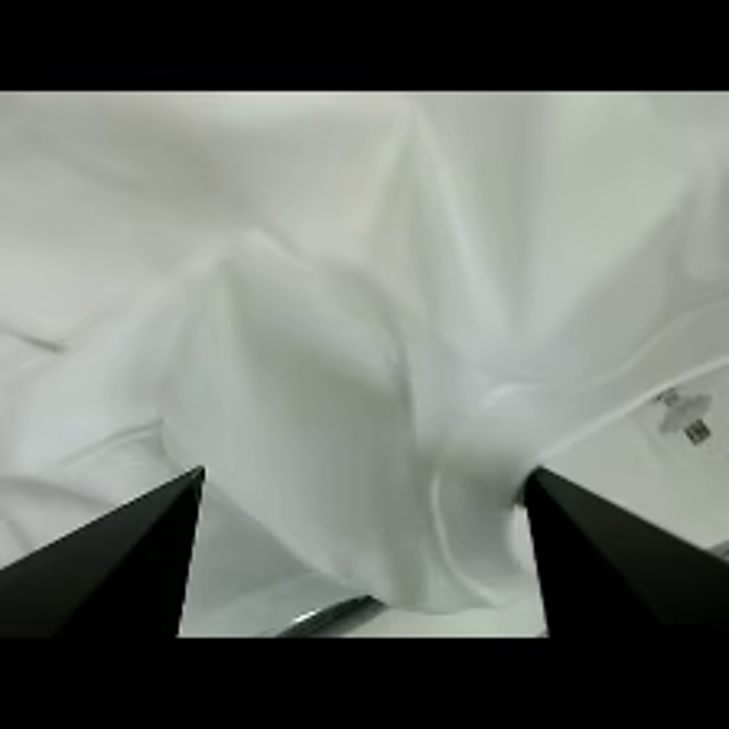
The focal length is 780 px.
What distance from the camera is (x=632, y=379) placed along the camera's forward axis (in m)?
0.38

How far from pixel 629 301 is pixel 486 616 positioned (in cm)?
16.9

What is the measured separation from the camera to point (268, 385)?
1.033 feet

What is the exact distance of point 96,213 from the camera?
266mm

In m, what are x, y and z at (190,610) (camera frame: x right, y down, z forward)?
(-0.065, 0.101, 0.337)

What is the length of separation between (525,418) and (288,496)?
11.8cm

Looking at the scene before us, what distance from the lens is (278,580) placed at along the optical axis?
35.1 centimetres

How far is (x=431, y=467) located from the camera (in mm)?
358

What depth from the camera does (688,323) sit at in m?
0.38

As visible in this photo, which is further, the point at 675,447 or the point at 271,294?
the point at 675,447

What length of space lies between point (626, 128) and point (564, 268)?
6.4cm

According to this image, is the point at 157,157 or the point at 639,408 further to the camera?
the point at 639,408

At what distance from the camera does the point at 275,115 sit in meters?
0.27

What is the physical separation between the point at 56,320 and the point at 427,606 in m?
0.22

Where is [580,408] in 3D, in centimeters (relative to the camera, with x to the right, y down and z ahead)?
(11.6, 1.5, 37.7)

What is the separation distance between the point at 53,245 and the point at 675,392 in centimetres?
29.9

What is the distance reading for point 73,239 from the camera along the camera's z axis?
0.27m

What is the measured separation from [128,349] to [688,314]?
261mm

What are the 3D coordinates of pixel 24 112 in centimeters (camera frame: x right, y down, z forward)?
(-10.0, -8.4, 24.8)

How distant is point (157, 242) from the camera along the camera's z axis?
0.905ft
